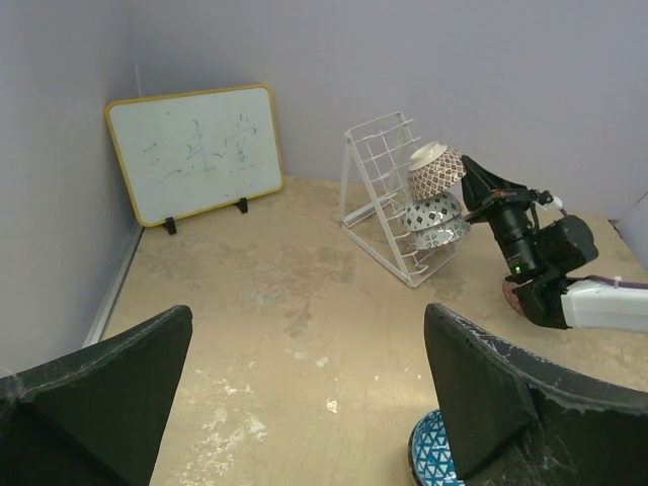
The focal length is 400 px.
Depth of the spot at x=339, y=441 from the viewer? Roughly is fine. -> around 535 mm
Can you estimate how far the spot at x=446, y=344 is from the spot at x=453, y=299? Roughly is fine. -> around 656 mm
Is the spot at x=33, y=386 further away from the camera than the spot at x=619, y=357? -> no
